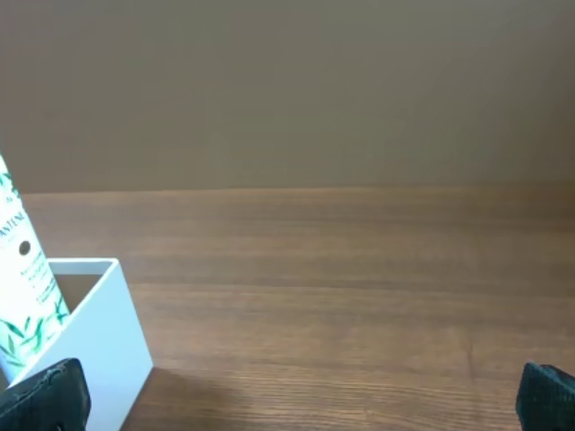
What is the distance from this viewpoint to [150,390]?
340 millimetres

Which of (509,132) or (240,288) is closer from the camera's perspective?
(240,288)

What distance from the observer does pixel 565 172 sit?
55.9 cm

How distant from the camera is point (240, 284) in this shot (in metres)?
0.45

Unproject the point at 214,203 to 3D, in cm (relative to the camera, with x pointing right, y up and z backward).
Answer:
(-9.9, 1.7, -62.2)

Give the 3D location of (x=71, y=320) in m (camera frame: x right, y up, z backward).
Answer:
(-0.121, -0.059, -0.259)

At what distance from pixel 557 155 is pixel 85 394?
60.8cm

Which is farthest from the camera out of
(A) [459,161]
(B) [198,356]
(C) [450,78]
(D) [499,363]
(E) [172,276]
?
(A) [459,161]

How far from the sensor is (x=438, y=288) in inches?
16.01

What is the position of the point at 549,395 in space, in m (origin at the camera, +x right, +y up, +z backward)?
(0.049, -0.034, -0.081)

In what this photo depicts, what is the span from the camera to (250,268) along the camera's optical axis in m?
0.47

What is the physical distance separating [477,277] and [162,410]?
0.966 ft

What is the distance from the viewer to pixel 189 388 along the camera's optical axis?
1.107ft

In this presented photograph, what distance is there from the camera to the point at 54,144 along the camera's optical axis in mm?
668

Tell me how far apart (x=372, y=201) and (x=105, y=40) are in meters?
0.39

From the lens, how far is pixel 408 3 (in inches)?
19.63

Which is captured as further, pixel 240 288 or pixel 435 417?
pixel 240 288

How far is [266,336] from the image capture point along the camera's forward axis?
0.38 meters

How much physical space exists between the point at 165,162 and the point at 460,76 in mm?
410

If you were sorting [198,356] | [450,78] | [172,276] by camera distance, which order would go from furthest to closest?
1. [450,78]
2. [172,276]
3. [198,356]

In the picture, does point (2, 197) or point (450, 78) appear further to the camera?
point (450, 78)

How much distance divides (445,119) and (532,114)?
10.4 cm

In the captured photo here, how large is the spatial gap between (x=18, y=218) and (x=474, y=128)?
19.49 inches
